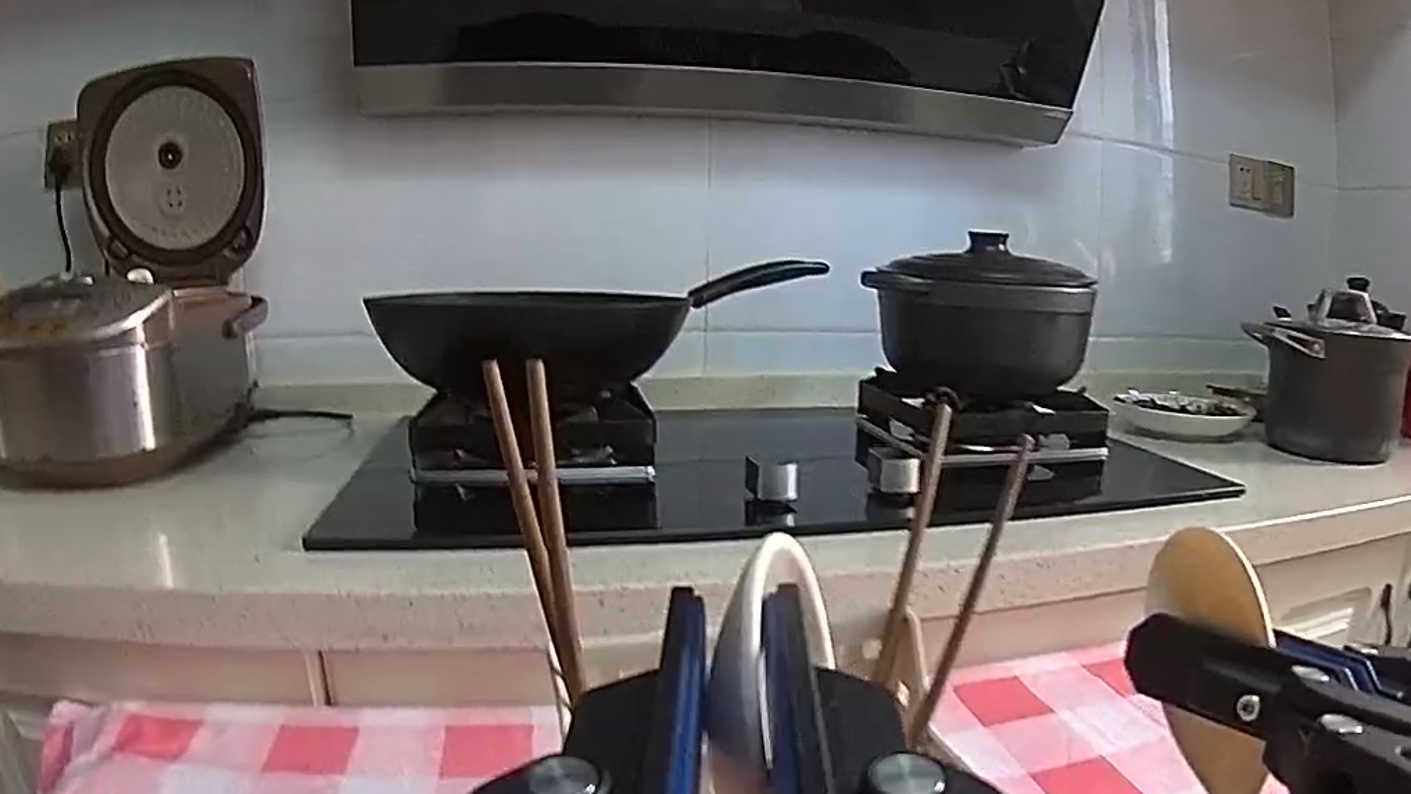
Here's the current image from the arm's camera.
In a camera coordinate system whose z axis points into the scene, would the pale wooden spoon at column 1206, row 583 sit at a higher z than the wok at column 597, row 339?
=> No
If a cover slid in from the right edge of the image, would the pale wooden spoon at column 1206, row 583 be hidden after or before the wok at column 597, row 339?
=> Before
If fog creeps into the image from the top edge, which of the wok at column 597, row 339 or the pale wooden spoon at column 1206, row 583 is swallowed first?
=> The wok
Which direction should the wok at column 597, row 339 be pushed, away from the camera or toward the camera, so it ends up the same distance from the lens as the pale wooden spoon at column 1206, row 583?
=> Toward the camera
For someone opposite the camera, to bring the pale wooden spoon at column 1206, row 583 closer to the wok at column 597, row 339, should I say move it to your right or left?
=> Right
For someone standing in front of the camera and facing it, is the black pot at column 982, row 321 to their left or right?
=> Left
